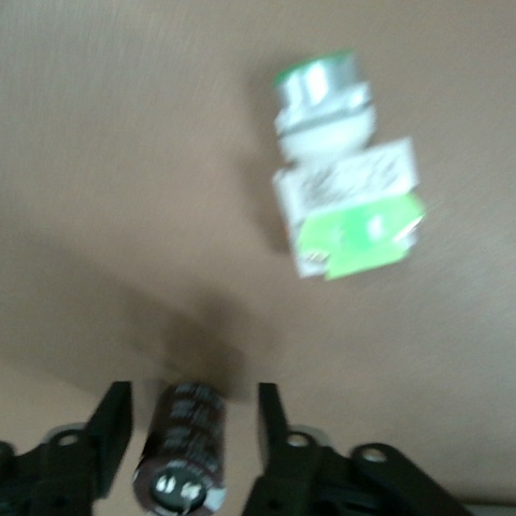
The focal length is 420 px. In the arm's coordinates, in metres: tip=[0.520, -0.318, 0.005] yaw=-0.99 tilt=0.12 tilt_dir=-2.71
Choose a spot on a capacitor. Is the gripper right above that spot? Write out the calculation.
Capacitor: pixel (184, 452)
Where the gripper would land: (193, 420)
Error right in the picture ≈ 0.000 m
Error up in the picture ≈ 0.008 m (measured in the arm's xy plane; from this camera angle, the point appears below the landing spot)
Picture right, in the arm's axes = (cos(yaw), sin(yaw)) = (cos(-0.99), sin(-0.99)) = (0.549, -0.836)
Picture up, in the arm's axes = (-sin(yaw), cos(yaw)) = (0.836, 0.549)
Move = error right · picture right + error up · picture up = 0.000 · (0.549, -0.836) + 0.008 · (0.836, 0.549) = (0.007, 0.004) m
New position = tip + move = (0.520, -0.318) + (0.007, 0.004) = (0.527, -0.314) m
Distance to move = √(0.007² + 0.004²) = 0.008 m
Lined up (within 0.02 m)? 0.008 < 0.02, so yes
